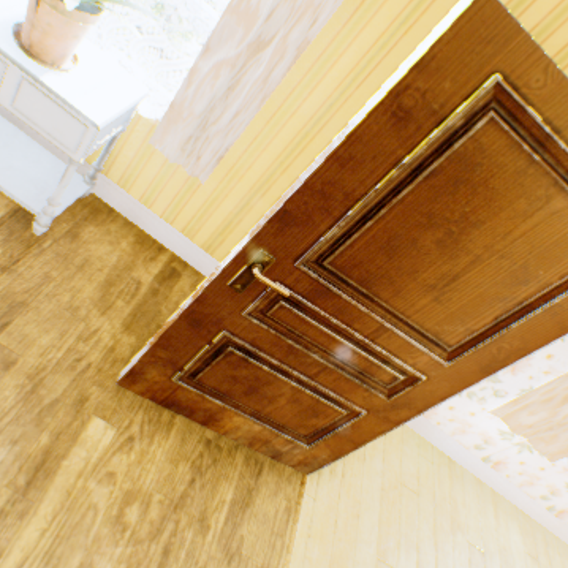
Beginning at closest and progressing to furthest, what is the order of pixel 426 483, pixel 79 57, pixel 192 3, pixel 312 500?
1. pixel 79 57
2. pixel 312 500
3. pixel 426 483
4. pixel 192 3

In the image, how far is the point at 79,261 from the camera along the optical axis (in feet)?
9.43

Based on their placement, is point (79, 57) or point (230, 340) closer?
point (230, 340)

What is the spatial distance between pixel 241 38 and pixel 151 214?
1.28 metres

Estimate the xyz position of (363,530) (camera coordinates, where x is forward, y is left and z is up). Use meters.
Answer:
(3.01, -0.48, -1.50)

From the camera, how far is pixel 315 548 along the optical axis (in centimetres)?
273

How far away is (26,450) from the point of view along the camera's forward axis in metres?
2.13

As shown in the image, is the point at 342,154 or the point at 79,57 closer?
the point at 342,154

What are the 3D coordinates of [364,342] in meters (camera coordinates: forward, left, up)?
(2.17, -0.35, -0.26)

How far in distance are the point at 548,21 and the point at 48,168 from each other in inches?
103

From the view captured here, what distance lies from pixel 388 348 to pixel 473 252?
60 cm

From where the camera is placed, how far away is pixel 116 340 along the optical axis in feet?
8.92

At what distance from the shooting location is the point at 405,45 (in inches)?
94.3

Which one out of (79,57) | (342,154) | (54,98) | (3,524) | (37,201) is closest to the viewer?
(342,154)

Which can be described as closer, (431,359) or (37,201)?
(431,359)

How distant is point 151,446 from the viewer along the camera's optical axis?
97.8 inches

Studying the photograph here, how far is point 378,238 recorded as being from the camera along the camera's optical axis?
181 centimetres

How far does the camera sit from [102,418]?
7.93 feet

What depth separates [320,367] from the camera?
2.33 meters

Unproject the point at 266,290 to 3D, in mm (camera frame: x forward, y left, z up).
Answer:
(2045, 68, -29)

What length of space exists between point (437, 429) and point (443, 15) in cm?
285

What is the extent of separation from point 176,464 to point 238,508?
40 cm

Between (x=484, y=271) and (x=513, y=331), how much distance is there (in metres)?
0.37
